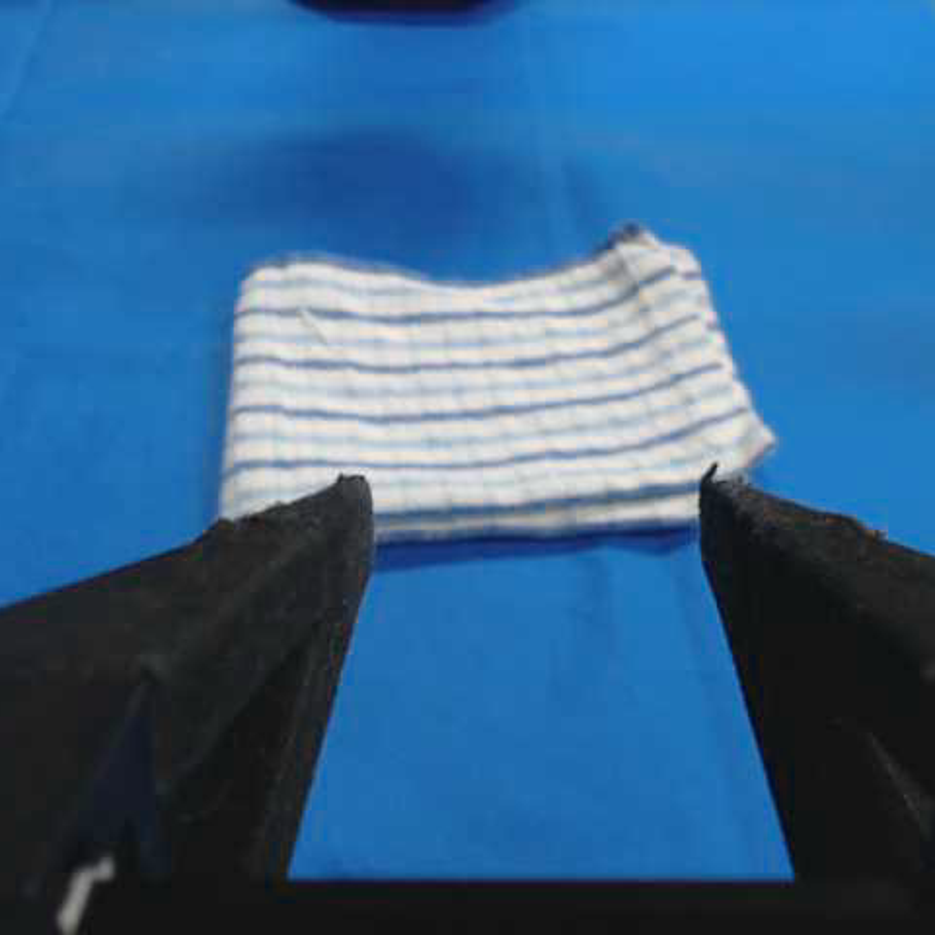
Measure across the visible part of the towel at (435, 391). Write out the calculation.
Real size: about 18.2 cm
Edge pixels: (231, 406), (736, 370)
Size in the image = sqrt((736 - 231)^2 + (406 - 370)^2) = 506 px
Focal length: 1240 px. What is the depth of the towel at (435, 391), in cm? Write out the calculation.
Depth = focal length * real size / size in the image = 1240 * 18.2 / 506 = 44.6 cm
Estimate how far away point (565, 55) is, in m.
0.676
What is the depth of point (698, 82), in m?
0.657
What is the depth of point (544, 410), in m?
0.448
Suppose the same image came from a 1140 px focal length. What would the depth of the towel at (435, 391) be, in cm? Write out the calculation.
Depth = focal length * real size / size in the image = 1140 * 18.2 / 506 = 41.0 cm
